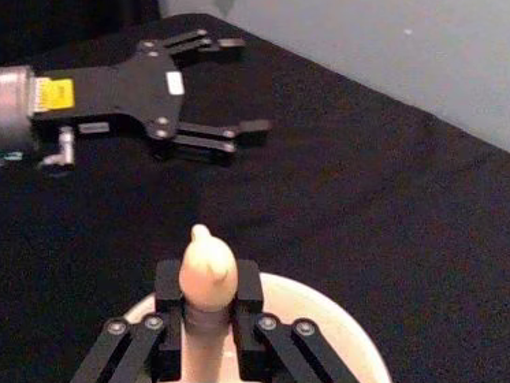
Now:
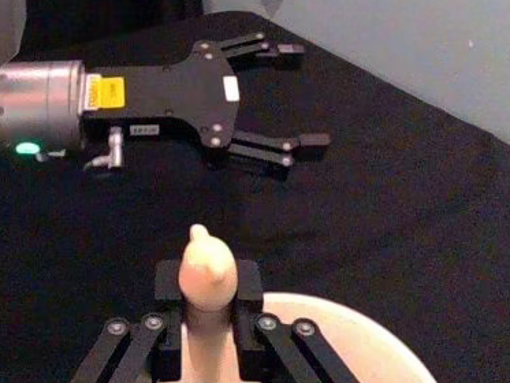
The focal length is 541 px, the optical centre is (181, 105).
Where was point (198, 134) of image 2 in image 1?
[145, 128]
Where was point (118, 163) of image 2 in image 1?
[69, 160]
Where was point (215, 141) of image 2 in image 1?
[160, 133]
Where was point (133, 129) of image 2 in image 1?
[83, 127]
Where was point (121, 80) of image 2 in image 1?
[69, 81]
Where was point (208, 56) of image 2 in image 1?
[153, 54]
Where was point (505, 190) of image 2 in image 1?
[443, 166]
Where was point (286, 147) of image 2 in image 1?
[228, 134]
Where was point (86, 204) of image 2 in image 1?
[47, 206]
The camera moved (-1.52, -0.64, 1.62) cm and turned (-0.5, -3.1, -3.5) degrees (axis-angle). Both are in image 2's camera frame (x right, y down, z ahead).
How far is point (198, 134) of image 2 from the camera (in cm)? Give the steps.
Match in image 1: (145, 128)
Lens distortion: small
Corrected for the turn = (145, 128) rotated by (0.5, 3.1, 3.5) degrees = (173, 122)
Parallax in x = 173 - 198 = -25 px
Pixels from centre = 173 - 181 = -8 px
Depth = (focal length * move right - pixels from centre * move ahead) / parallax = (541 * (-1.52) - (-8) * 1.62) / (-25) = (-822.32 - (-12.96)) / (-25) = -809.36 / (-25) = 32.4 cm
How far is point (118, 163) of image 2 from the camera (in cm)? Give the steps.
Match in image 1: (69, 160)
Lens distortion: small
Corrected for the turn = (69, 160) rotated by (0.5, 3.1, 3.5) degrees = (96, 149)
Parallax in x = 96 - 118 = -22 px
Pixels from centre = 96 - 181 = -85 px
Depth = (focal length * move right - pixels from centre * move ahead) / parallax = (541 * (-1.52) - (-85) * 1.62) / (-22) = (-822.32 - (-137.7)) / (-22) = -684.62 / (-22) = 31.1 cm
